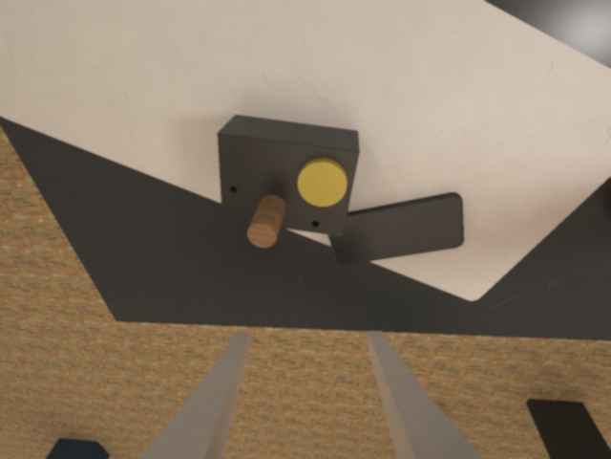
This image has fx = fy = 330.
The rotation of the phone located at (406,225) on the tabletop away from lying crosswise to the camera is 16°.
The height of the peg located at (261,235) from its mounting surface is 5 centimetres.
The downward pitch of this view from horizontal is 55°.
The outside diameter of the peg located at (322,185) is 4 centimetres.
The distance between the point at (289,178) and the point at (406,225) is 15 centimetres.
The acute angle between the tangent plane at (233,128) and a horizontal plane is 90°.
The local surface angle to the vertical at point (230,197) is 89°.
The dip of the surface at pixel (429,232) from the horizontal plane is 0°.
